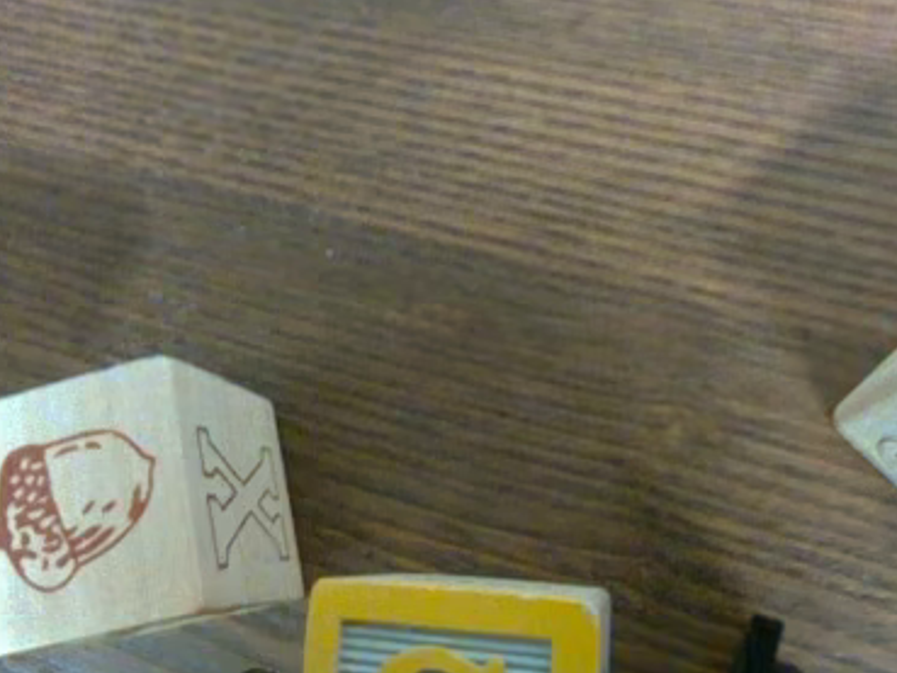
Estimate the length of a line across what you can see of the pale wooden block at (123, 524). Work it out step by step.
Actual span ~ 3.1 cm
Opposite edges: (96, 372), (143, 630)
Span in the image = sqrt((143 - 96)**2 + (630 - 372)**2) = 262 px
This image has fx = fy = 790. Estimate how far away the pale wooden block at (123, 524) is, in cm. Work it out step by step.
Depth = focal length * actual span / span in the image = 790 * 3.1 / 262 = 9.3 cm
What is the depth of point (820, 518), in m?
0.104
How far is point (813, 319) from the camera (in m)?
0.108
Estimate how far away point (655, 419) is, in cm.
11.1
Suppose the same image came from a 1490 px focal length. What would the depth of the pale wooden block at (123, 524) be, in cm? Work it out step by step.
Depth = focal length * actual span / span in the image = 1490 * 3.1 / 262 = 17.6 cm
